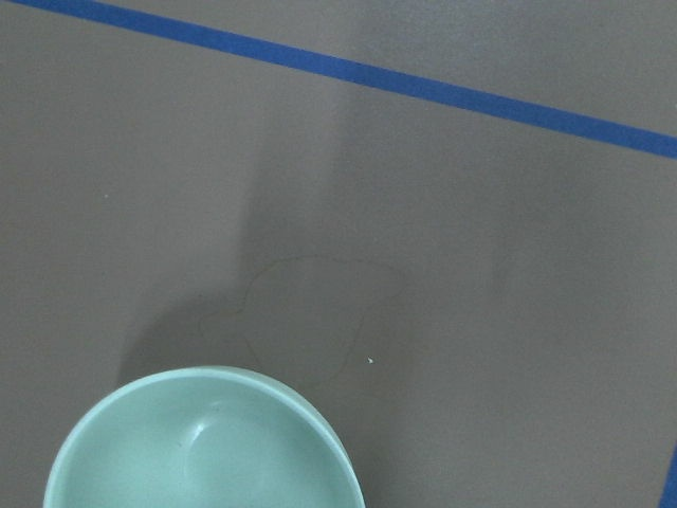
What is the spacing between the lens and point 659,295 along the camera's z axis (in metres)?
0.24

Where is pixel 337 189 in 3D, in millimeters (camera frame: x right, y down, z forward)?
(0, -32, 247)

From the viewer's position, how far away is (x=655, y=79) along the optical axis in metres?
0.23

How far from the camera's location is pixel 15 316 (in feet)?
0.85

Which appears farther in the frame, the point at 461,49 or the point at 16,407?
the point at 16,407

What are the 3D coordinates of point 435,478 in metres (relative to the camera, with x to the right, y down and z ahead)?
(0.049, 0.115, 0.247)

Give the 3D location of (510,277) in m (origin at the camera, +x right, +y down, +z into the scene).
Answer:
(0.085, 0.013, 0.242)

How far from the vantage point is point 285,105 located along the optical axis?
0.25m

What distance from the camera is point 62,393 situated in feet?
0.85

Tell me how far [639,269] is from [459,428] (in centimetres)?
11.8

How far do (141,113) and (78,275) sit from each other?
3.59 inches

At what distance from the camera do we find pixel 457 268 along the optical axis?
244 mm

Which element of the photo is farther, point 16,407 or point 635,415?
point 16,407

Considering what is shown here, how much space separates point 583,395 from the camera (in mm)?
241

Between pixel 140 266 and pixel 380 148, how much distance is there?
0.14 meters

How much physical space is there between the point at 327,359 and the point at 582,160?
0.525ft

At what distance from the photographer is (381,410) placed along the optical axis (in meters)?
0.25

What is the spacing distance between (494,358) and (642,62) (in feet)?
0.53

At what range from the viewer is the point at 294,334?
250 mm

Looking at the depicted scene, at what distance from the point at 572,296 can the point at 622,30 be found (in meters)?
0.13
